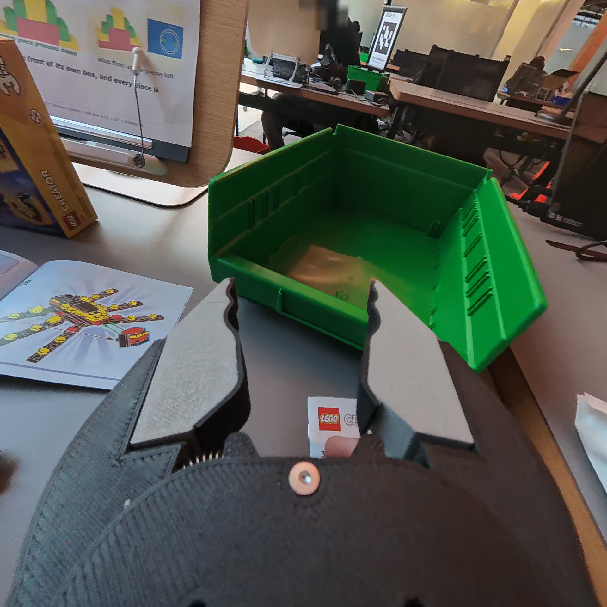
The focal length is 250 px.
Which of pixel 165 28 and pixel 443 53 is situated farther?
pixel 443 53

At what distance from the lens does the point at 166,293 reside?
22.6 centimetres

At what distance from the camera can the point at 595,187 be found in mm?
411

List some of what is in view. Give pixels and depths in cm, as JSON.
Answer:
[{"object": "open instruction booklet", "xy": [85, 321], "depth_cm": 18.7}, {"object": "green bin", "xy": [486, 276], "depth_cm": 19.7}]

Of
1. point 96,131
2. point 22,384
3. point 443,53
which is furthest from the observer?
point 443,53

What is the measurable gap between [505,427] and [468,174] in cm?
36.9

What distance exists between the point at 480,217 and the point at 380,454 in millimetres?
302

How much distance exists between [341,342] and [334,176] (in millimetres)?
282

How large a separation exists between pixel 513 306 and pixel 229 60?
0.31m

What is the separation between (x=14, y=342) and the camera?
16.3cm

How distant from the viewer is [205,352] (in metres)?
0.08

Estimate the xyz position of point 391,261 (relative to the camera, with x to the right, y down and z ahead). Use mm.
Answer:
(112, -53, 323)

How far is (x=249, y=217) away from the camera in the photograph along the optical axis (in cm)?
22.1

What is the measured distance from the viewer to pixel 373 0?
4.16 metres

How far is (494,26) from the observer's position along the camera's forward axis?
5.00m

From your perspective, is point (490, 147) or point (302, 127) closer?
point (490, 147)

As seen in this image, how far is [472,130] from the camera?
145.8cm

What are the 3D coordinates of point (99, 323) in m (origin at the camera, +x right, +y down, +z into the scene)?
(-0.152, 0.015, 0.190)
